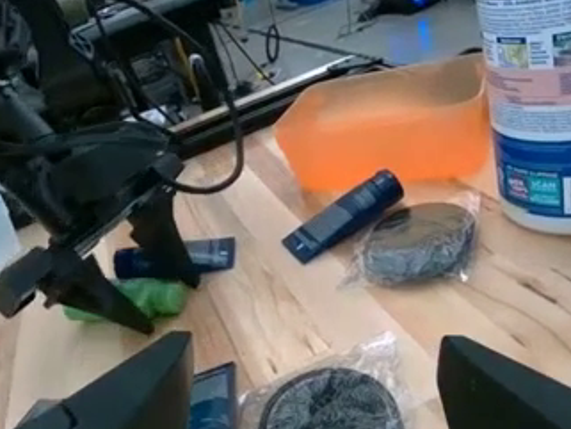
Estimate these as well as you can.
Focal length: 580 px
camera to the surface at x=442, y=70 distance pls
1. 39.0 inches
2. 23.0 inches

2. 23.0 inches

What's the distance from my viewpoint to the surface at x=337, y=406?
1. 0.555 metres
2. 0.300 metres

2. 0.300 metres

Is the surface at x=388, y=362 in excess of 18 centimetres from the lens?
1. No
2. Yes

2. Yes

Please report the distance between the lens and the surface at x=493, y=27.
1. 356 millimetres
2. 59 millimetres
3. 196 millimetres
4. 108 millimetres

1. 356 millimetres

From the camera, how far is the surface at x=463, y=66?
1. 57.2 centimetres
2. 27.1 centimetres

1. 57.2 centimetres

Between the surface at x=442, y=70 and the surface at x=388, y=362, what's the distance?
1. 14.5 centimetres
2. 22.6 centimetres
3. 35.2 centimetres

3. 35.2 centimetres

